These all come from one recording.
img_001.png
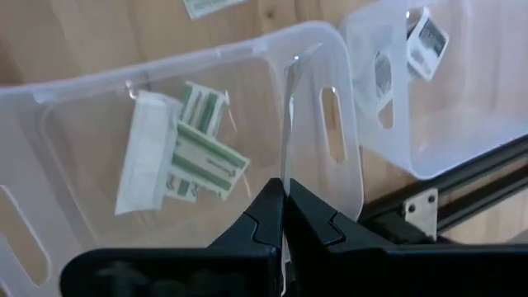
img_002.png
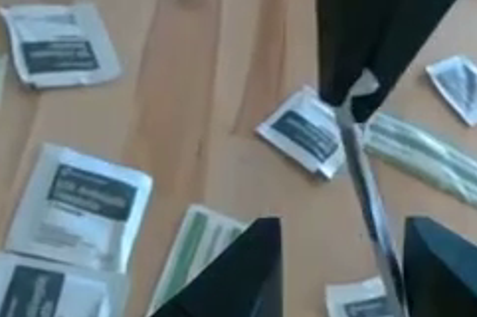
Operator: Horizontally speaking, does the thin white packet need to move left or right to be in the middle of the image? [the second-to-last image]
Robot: right
